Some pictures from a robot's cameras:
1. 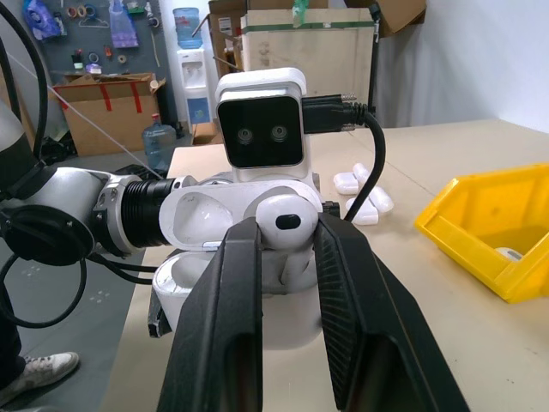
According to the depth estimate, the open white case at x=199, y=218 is 0.147 m from the camera.
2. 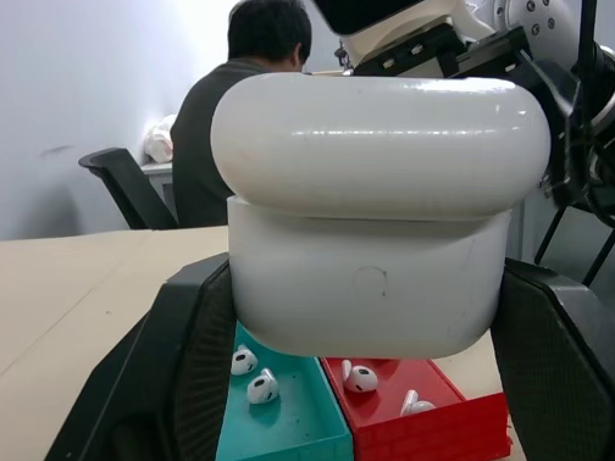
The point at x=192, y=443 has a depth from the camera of 0.067 m.
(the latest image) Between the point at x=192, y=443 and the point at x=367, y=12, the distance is 0.149 m.
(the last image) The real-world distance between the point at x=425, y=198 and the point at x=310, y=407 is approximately 0.249 m.
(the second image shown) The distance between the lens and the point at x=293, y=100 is 0.077 m.
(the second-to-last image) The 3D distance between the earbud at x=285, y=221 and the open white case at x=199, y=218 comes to 0.062 m.
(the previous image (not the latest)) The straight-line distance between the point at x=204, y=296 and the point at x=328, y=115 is 0.122 m.
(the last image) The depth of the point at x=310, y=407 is 0.294 m.
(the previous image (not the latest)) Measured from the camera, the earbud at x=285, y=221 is 0.096 m away.
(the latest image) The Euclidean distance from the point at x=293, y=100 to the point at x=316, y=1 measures 0.108 m.
